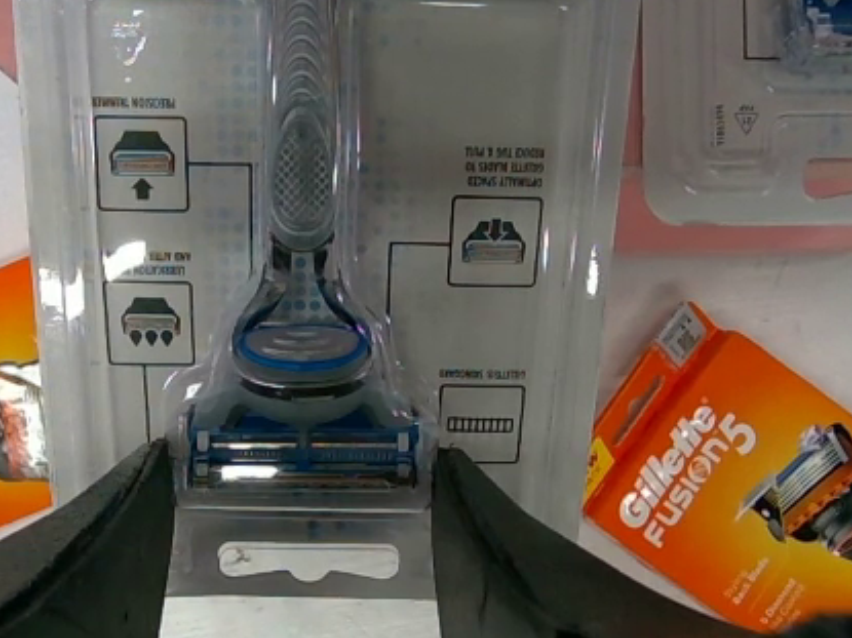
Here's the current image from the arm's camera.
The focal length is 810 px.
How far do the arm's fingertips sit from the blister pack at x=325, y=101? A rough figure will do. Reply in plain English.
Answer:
Distance from the fingertips to the blister pack at x=325, y=101: 0.06 m.
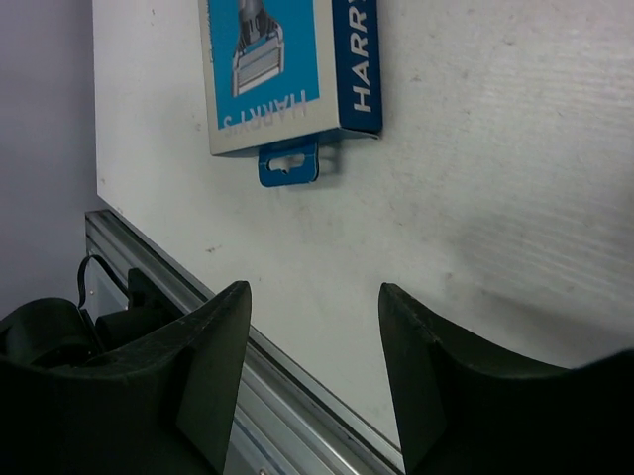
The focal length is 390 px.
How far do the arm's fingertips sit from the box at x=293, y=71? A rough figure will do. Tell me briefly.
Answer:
Distance from the fingertips to the box: 0.11 m.
